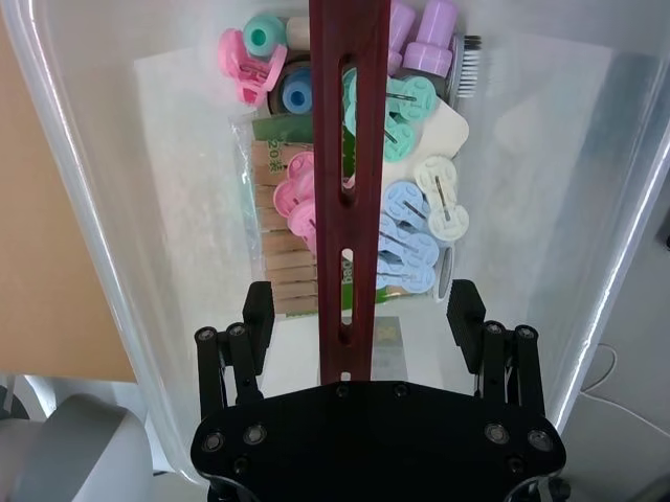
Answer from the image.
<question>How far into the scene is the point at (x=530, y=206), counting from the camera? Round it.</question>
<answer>Approx. 0.28 metres</answer>
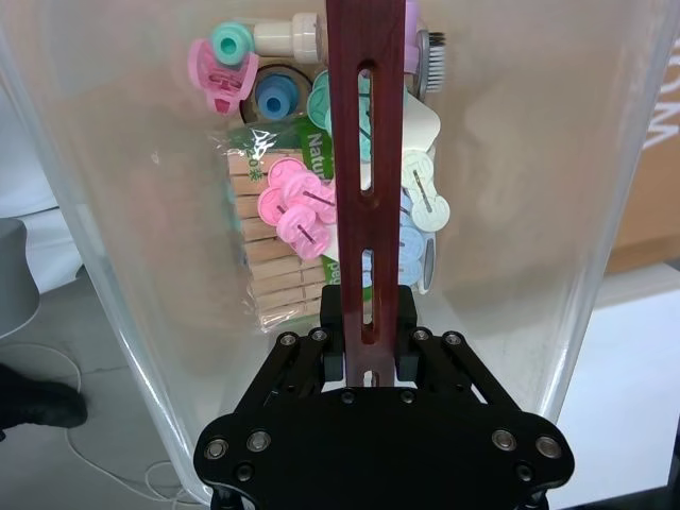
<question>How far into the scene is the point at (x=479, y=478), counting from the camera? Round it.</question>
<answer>Approx. 0.10 metres</answer>
